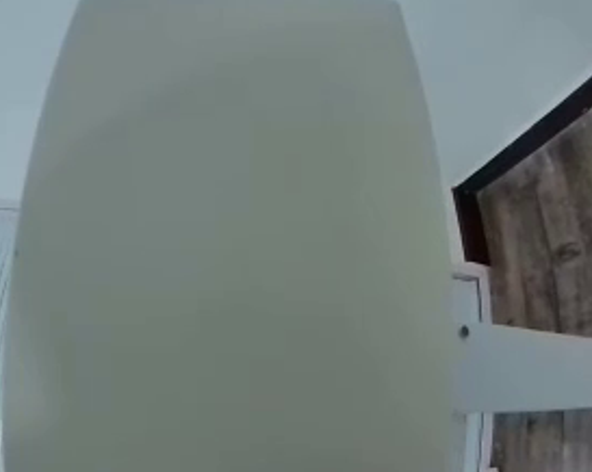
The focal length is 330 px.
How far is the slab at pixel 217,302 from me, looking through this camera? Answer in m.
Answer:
The slab at pixel 217,302 sits about 0.056m away.
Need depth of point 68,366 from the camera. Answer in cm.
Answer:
4.6cm from the camera.
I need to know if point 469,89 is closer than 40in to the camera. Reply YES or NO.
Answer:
YES.
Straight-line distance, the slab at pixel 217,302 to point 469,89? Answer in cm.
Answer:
Estimated: 89.3cm.
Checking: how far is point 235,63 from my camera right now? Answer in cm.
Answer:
About 7.4cm from the camera.
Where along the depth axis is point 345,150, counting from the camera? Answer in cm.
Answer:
The depth is 7.3cm.
